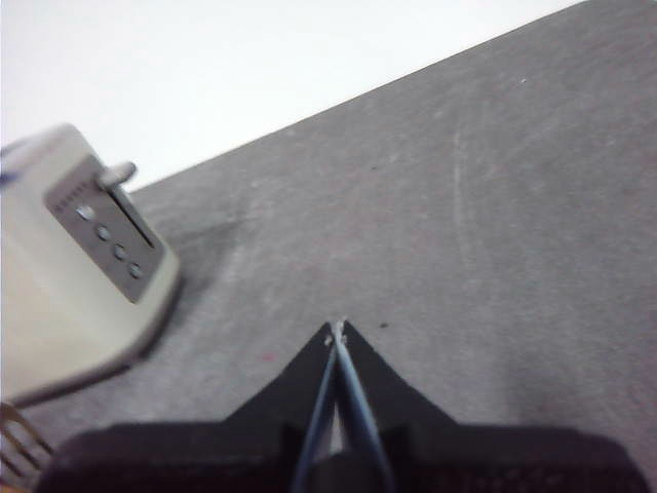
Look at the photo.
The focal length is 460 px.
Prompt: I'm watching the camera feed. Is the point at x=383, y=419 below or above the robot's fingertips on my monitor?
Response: below

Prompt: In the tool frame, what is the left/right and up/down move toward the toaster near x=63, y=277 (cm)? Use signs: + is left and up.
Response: (20.0, -7.3)

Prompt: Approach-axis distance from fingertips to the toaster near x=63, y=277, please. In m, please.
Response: 0.204

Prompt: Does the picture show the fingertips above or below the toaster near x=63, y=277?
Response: below

